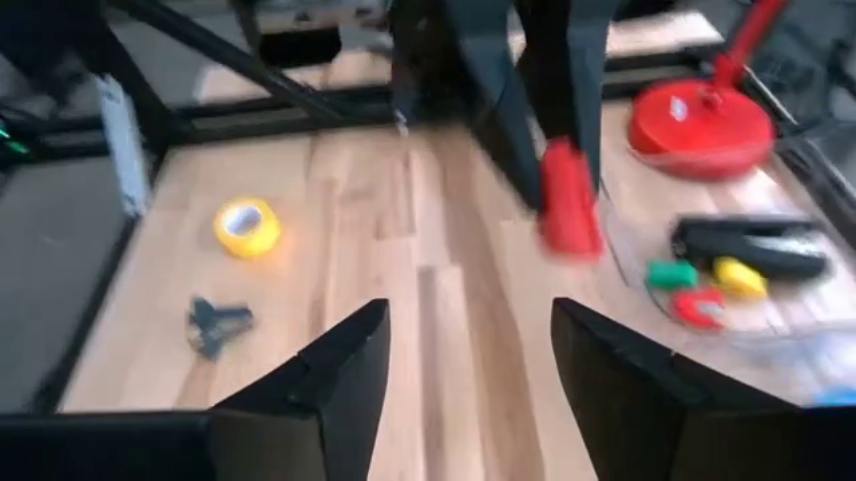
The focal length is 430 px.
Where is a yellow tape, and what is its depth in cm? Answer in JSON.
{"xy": [245, 222], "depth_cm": 47.1}
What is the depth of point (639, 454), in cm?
6.9
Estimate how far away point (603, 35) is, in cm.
14.7
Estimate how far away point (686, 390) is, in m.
0.062
